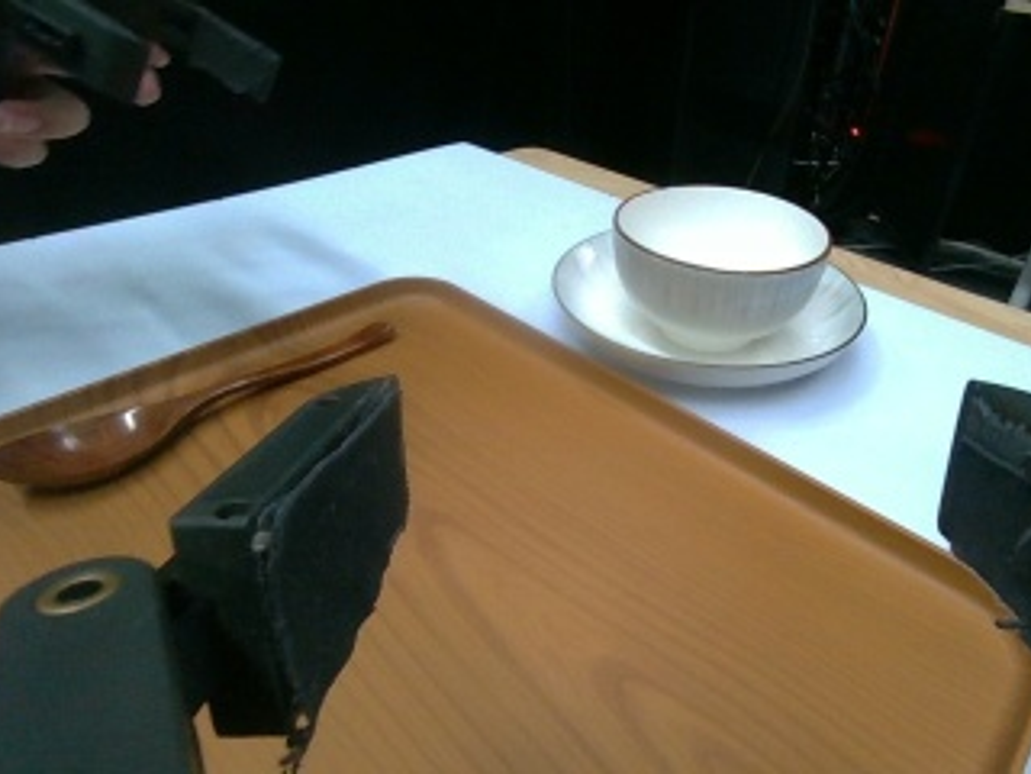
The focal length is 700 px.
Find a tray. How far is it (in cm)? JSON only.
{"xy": [658, 614], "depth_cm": 24.9}
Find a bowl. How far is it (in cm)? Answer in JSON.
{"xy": [723, 249], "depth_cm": 41.3}
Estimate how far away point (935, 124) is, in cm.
187.7
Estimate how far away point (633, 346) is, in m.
0.387
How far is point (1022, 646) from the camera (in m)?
0.243
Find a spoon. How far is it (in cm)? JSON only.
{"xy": [85, 449], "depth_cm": 28.5}
